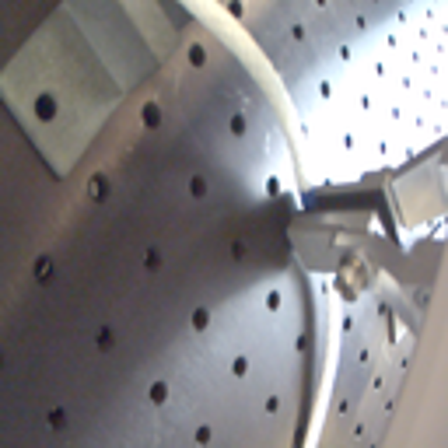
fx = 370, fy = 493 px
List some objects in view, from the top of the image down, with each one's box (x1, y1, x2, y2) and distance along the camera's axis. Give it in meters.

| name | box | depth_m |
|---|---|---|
| metal bracket | [0, 0, 186, 178] | 0.098 |
| white cable | [304, 287, 343, 448] | 0.165 |

